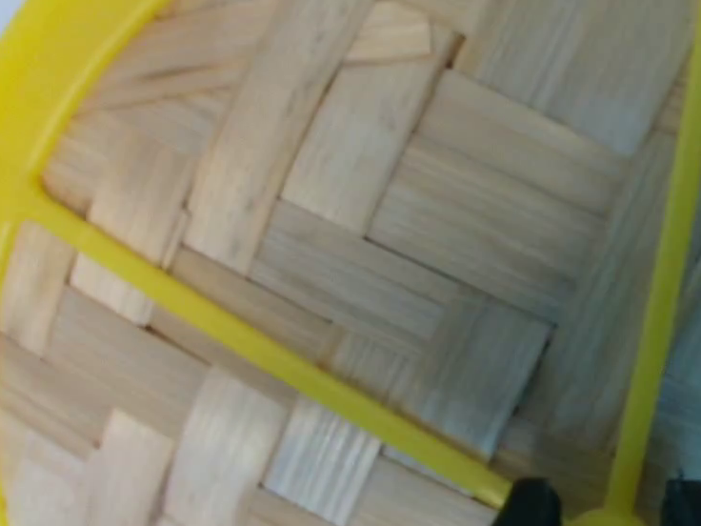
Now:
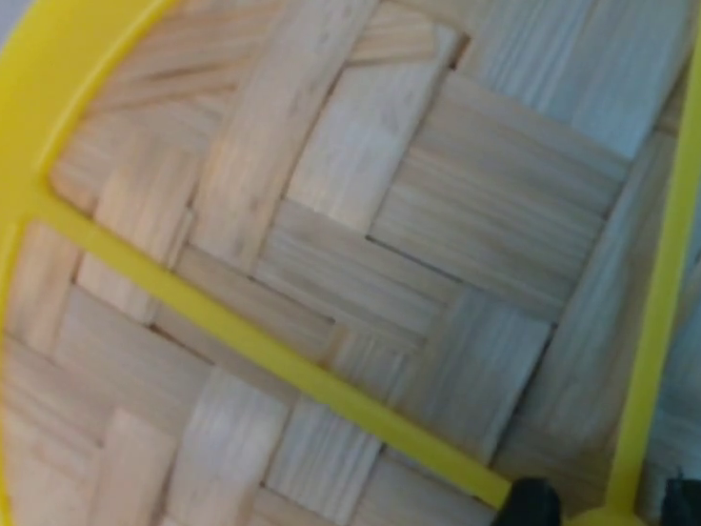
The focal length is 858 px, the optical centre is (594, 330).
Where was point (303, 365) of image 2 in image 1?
moved
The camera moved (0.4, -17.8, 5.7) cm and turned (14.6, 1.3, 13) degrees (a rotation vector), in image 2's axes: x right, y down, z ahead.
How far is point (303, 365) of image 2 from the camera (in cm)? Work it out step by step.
Same point in image 1: it moved, so can't triangulate
Estimated depth ≈ 13.2 cm
